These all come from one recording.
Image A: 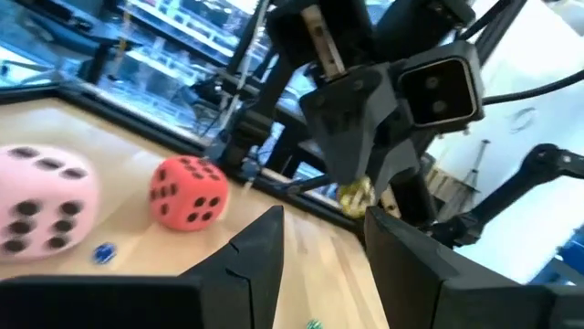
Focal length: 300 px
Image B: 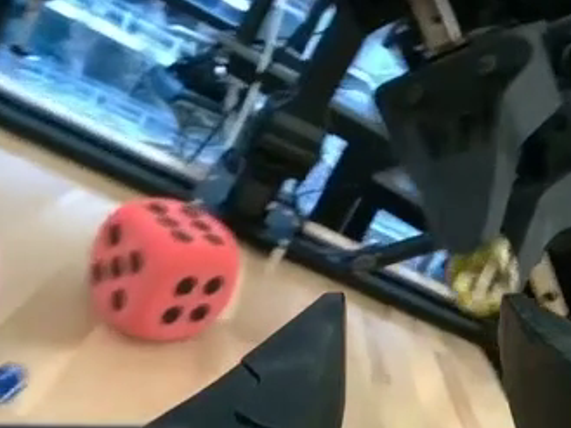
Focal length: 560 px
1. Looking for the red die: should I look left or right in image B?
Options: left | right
left
